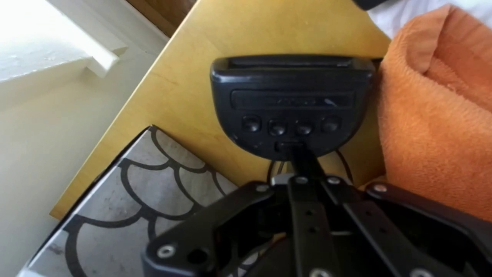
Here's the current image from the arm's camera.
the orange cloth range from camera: 0.15 m
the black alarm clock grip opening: 0.05 m
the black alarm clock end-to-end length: 0.09 m
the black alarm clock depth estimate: 0.15 m
